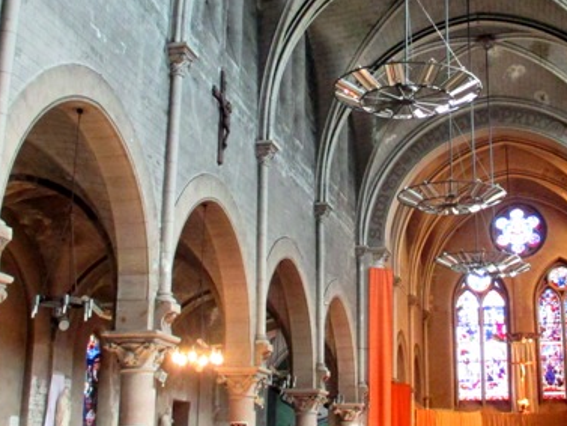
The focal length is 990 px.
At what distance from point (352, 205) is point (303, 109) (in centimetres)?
631

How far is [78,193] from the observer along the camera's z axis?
2014 cm

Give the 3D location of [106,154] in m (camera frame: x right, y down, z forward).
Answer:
(-2.67, -0.89, 15.08)

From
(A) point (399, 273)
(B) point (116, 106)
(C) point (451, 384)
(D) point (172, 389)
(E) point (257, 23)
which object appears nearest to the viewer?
(B) point (116, 106)

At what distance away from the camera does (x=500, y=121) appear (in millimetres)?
32527

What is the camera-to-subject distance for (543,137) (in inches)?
1269

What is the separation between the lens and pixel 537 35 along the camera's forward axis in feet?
89.9

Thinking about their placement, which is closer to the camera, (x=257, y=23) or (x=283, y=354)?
(x=257, y=23)

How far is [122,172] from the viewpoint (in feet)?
50.0

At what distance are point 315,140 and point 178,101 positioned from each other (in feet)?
35.0

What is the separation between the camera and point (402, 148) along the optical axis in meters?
31.9

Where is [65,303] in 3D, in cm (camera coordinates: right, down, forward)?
(-311, 128, 1446)

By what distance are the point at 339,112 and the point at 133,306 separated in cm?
1300

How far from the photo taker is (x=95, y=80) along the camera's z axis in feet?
45.5

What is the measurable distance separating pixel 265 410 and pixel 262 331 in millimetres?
21542

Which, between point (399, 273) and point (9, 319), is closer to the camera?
point (9, 319)

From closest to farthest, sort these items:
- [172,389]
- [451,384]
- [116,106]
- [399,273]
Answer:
[116,106] < [172,389] < [399,273] < [451,384]

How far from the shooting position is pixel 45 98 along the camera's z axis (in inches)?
491

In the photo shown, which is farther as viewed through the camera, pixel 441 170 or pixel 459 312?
pixel 459 312

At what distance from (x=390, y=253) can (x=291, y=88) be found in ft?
29.6

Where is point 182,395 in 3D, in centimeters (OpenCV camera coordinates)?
(-307, 557, 3096)

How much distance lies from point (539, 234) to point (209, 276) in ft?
79.1

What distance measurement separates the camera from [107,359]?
27.7 m
